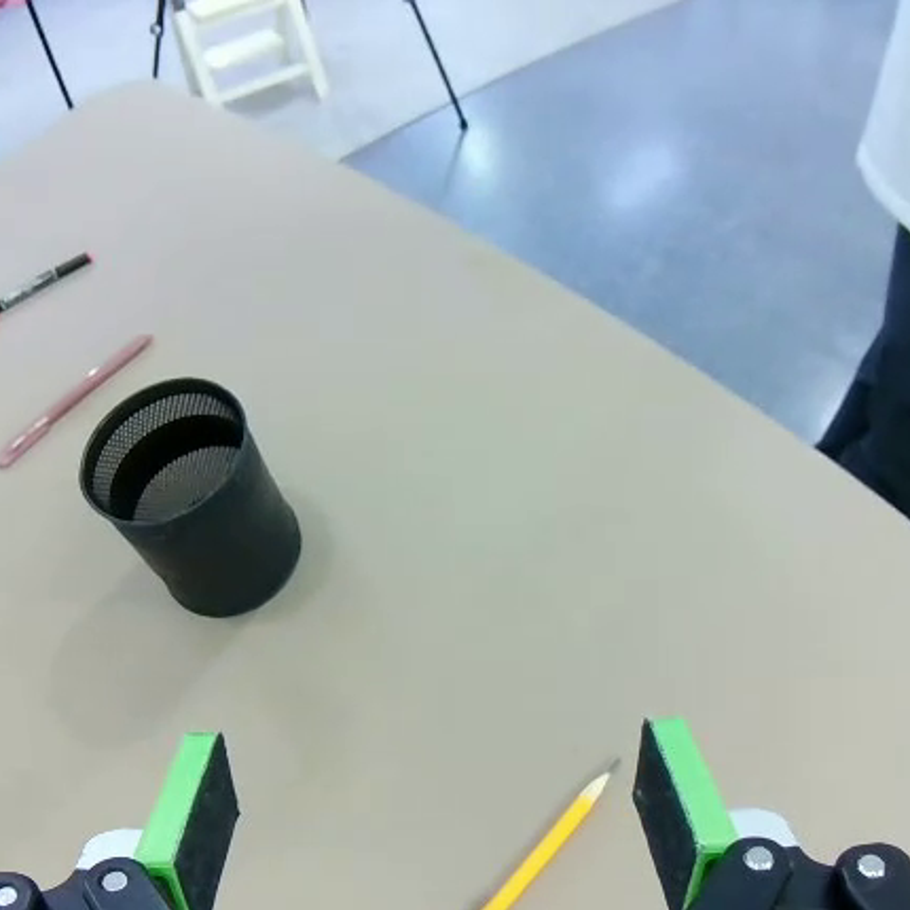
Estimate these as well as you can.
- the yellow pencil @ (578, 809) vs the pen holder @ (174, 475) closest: yellow pencil
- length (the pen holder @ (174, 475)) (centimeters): 12.4
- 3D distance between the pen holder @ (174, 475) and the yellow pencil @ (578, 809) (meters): 0.264
